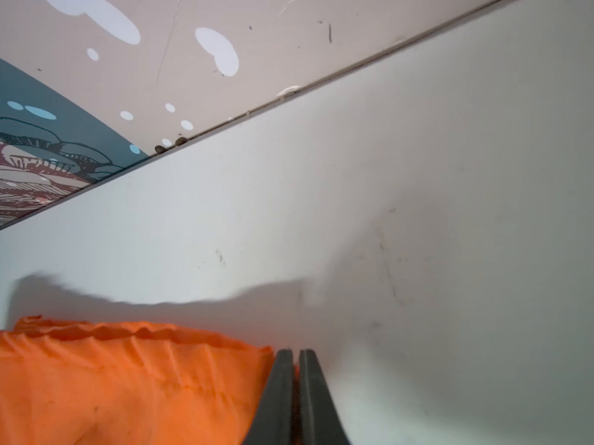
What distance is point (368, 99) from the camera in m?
0.120

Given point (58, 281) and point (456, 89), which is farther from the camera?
point (58, 281)

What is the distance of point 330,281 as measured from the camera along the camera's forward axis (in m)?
0.115

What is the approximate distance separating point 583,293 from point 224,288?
14.4 centimetres

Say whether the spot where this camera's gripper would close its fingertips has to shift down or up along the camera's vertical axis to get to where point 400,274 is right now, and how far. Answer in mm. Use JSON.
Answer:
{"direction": "up", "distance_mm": 30}

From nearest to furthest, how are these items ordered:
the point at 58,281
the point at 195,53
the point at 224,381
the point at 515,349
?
the point at 515,349, the point at 224,381, the point at 195,53, the point at 58,281

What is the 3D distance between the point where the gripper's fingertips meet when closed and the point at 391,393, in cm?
4.0

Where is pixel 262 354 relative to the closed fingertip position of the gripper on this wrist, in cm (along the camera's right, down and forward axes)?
(-1.4, 0.2, 1.0)

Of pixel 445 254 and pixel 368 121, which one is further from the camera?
pixel 368 121

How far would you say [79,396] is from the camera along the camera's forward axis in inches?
5.85

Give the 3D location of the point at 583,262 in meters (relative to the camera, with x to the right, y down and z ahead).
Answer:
(0.093, 0.012, 0.083)

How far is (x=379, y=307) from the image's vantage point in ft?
0.345

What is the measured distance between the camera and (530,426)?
0.082 metres

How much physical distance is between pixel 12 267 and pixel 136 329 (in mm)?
212

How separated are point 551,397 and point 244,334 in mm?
118

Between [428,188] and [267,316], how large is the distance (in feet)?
0.301

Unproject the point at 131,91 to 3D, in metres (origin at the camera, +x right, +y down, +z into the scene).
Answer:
(-0.118, -0.087, 0.175)

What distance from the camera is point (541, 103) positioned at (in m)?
0.093

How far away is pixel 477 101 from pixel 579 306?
0.076 meters

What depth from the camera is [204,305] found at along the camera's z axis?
0.141 meters

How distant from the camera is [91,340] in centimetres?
14.3

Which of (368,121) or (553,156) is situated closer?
(553,156)

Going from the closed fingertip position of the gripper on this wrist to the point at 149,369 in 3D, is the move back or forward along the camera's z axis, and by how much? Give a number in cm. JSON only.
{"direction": "forward", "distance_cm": 3.0}

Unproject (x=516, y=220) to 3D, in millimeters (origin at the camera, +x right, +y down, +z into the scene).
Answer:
(79, -1, 91)

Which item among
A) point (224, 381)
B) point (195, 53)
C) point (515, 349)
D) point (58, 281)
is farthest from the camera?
point (58, 281)

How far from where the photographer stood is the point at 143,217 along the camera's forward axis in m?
0.173

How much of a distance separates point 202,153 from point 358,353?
0.451ft
